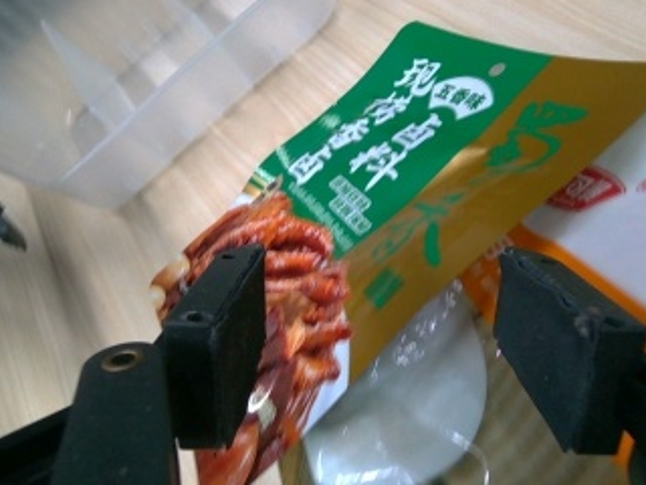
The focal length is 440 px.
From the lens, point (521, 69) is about 19.2 cm away.
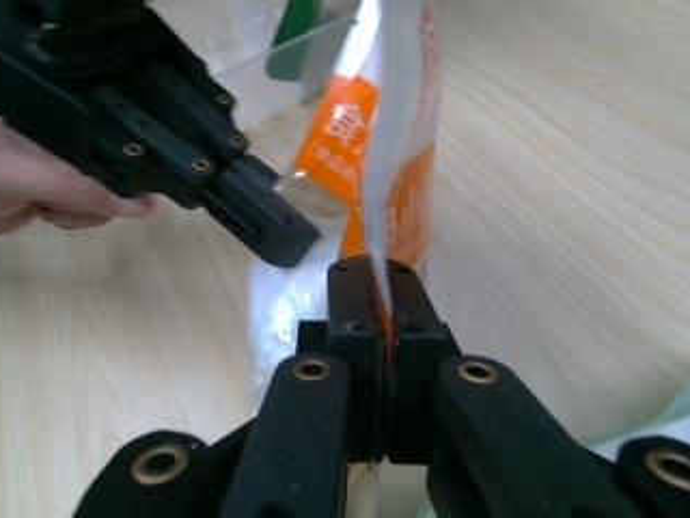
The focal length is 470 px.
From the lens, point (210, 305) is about 25.0 cm away.
